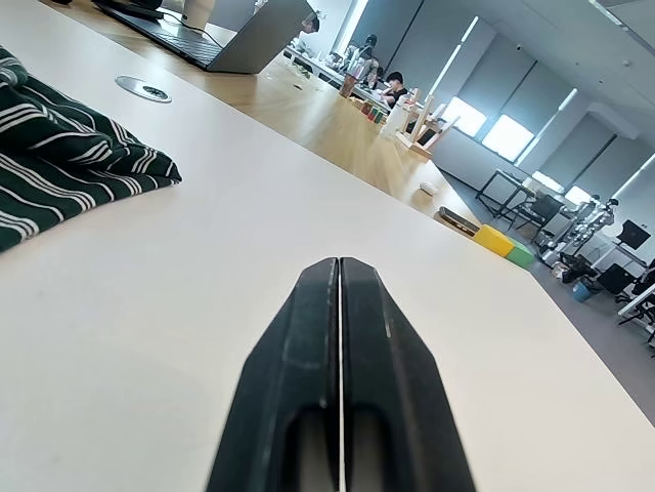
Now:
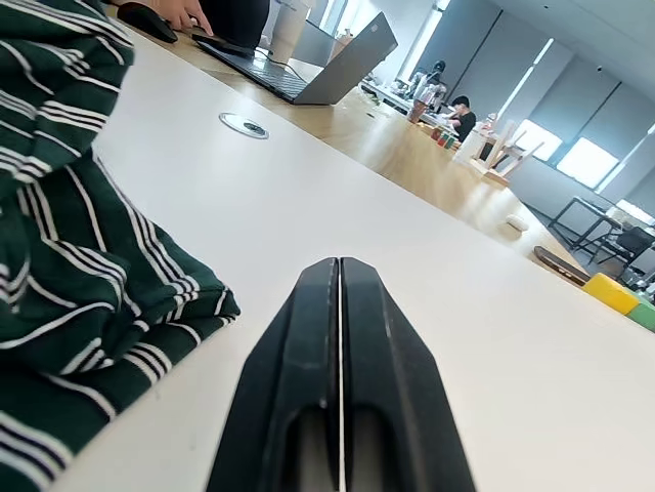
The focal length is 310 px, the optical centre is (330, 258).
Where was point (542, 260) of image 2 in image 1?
[445, 219]
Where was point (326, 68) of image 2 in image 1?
[240, 32]
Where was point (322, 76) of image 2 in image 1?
[237, 41]
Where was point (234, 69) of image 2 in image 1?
[139, 32]
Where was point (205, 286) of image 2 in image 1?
moved
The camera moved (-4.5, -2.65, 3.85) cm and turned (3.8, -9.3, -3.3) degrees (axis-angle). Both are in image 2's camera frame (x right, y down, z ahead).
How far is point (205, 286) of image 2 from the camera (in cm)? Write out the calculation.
Match in image 1: it moved, so can't triangulate
Depth by eye ≈ 15.4 cm
